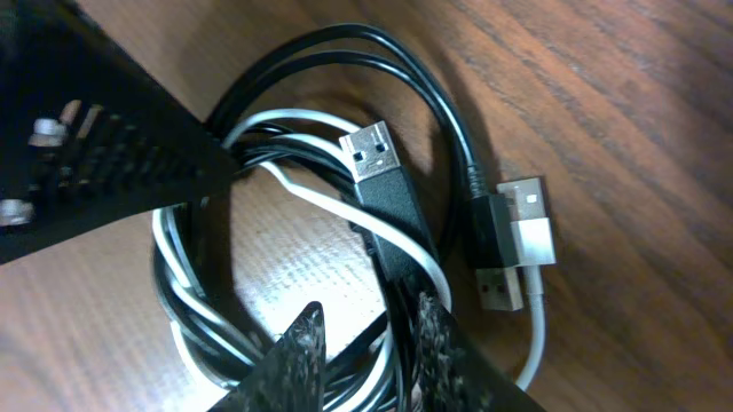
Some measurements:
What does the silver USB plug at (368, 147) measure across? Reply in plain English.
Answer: Around 13 mm across.
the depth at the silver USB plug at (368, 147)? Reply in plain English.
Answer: Looks like 115 mm.
